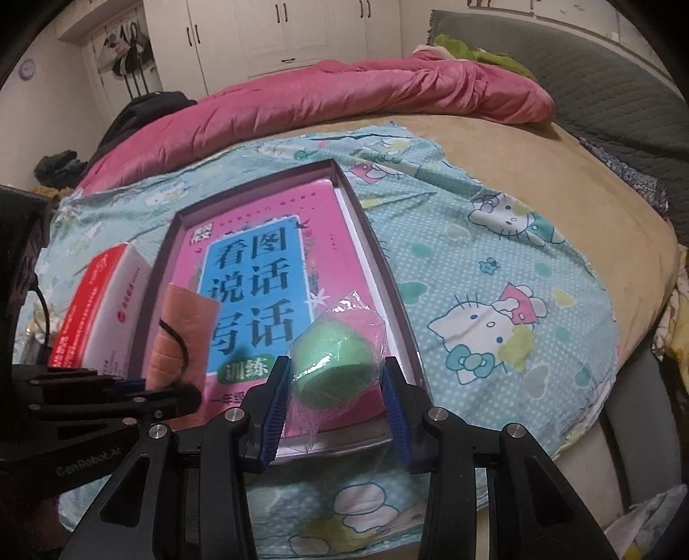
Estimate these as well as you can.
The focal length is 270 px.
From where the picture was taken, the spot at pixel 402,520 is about 12.7 cm away.
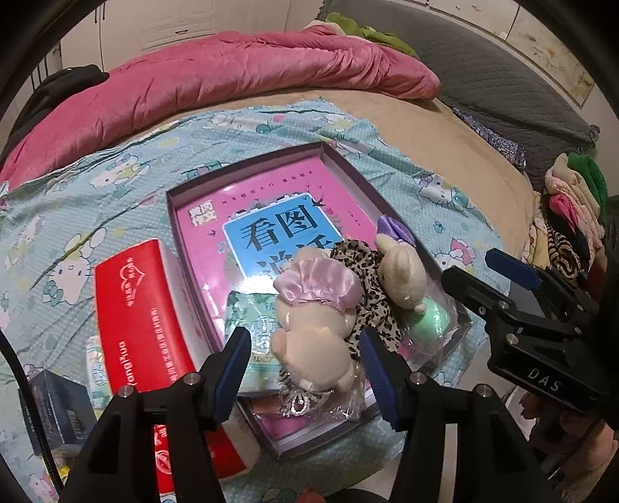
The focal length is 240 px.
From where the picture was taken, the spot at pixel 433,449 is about 4.5 cm away.
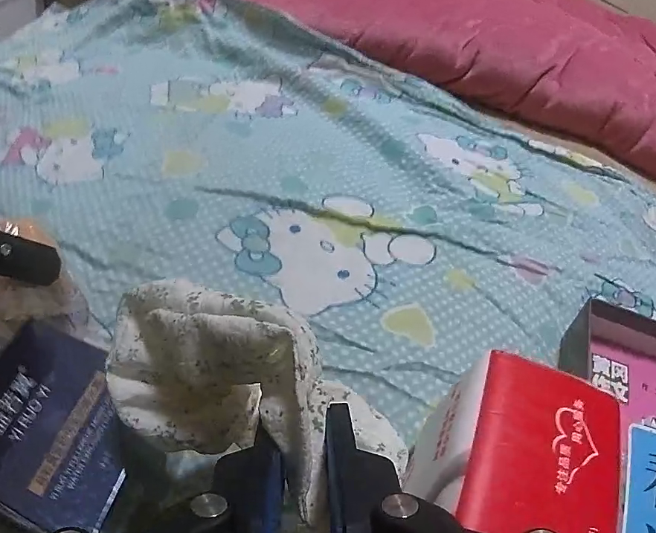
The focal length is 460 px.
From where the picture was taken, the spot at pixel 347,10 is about 44.9 cm away.
